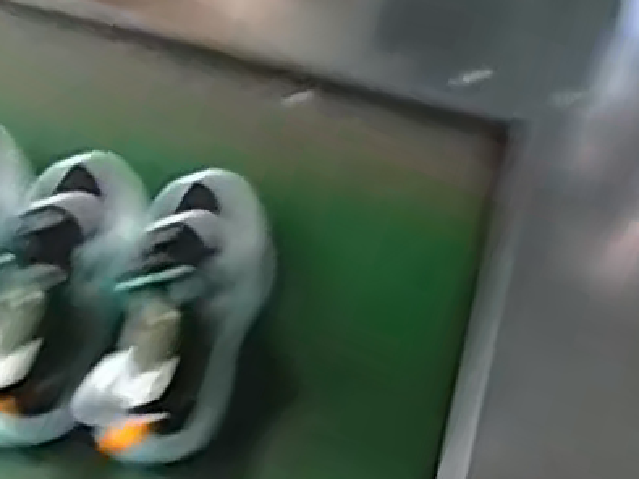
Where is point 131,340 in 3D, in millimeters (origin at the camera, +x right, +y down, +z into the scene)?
(-121, 65, 681)

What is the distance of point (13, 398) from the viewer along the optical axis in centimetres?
68.7

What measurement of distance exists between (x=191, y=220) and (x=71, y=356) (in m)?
0.140

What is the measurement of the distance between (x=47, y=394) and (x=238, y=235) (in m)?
0.186

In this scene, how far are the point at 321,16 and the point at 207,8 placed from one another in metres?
0.134

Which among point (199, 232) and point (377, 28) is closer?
point (199, 232)

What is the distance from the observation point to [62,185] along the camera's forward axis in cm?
81.7

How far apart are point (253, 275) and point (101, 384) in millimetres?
156

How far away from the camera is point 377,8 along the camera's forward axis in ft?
4.055

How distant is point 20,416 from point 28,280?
89mm

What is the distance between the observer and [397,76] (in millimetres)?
1239

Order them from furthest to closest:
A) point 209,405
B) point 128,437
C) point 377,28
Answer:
point 377,28, point 209,405, point 128,437

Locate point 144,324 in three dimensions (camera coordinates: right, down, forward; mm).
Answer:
(-113, 55, 684)

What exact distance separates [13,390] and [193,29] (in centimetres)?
65.4

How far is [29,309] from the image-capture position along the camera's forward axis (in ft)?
2.257

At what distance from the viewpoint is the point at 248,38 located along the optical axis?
4.081 ft

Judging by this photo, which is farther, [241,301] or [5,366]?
[241,301]

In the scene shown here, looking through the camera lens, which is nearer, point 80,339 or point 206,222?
point 80,339

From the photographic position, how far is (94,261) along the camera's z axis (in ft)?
2.583

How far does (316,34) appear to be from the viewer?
4.103 feet

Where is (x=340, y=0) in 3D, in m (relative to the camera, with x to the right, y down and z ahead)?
(0.025, -0.284, 1.239)

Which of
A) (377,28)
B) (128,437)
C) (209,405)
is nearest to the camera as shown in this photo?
(128,437)

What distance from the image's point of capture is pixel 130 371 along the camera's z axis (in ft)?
2.213
